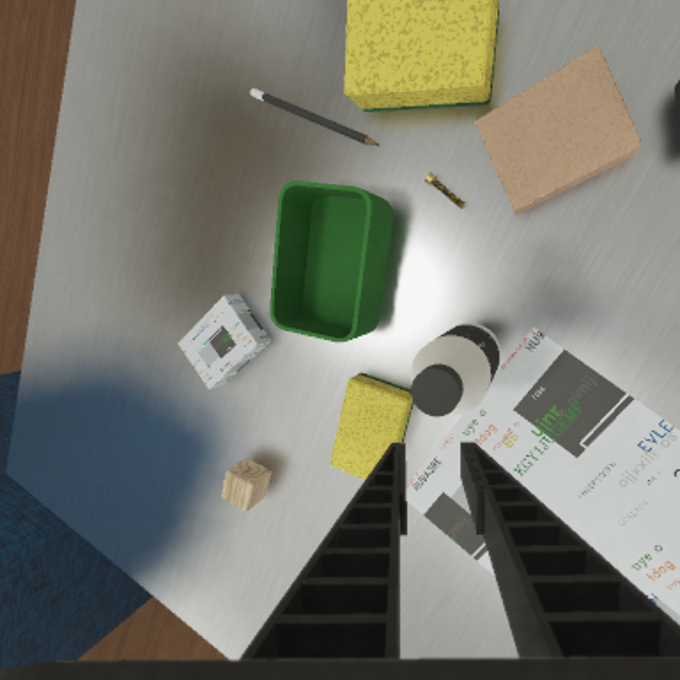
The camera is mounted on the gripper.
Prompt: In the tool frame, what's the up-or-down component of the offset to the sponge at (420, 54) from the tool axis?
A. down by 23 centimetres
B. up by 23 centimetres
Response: B.

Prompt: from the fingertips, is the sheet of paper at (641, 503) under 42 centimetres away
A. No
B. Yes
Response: B.

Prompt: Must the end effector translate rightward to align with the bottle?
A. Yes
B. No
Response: A.

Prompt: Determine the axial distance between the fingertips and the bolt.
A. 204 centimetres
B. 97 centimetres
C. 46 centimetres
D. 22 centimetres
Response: D.

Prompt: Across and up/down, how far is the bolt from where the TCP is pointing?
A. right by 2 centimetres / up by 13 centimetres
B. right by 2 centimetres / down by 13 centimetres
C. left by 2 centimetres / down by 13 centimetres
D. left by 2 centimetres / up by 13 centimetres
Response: A.

